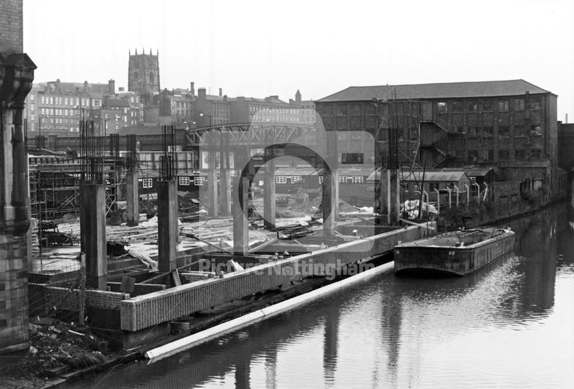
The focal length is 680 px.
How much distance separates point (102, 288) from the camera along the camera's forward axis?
19.7 m

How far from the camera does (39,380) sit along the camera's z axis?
49.0ft

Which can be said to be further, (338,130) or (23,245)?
(338,130)

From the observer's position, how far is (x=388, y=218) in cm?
4034

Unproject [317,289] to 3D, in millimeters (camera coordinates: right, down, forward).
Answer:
(1211, 3735, 26734)

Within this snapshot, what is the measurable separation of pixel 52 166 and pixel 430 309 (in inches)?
1112

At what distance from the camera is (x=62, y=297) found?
1872 cm

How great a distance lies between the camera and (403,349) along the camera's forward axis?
63.8 feet

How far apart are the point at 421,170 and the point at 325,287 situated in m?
37.3

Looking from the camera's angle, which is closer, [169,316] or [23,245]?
[23,245]

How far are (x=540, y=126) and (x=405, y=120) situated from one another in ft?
42.9

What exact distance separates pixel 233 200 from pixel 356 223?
45.4 ft

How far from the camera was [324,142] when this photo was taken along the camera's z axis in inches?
2677

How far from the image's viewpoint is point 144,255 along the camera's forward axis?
2778 cm

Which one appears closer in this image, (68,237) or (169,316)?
(169,316)

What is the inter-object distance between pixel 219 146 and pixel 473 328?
3524 cm

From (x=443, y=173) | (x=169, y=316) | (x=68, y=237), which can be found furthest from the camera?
(x=443, y=173)

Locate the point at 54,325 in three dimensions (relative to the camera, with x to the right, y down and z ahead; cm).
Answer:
(-603, 340, 1759)

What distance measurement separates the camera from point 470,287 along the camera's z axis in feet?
94.5

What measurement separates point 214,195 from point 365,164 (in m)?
20.9

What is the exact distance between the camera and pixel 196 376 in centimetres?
1705

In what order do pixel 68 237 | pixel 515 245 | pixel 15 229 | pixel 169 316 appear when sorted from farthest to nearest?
pixel 515 245, pixel 68 237, pixel 169 316, pixel 15 229

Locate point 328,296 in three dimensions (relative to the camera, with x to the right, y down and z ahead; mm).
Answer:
(1596, 3918, 26000)
